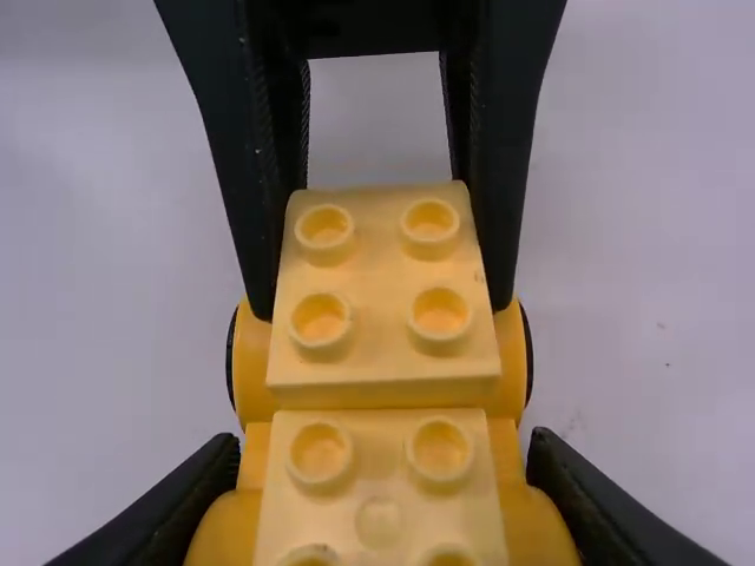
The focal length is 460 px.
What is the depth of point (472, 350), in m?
0.064
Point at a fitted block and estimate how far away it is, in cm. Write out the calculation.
Position in the image: (375, 488)
Endpoints: (264, 487), (496, 487)
Apparent size = 496 − 264 = 232 px
True size ≈ 3.0 cm
Distance = focal length × true size / apparent size = 460 × 3.0 / 232 = 5.9 cm
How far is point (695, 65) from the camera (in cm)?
20.7
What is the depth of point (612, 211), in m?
0.150
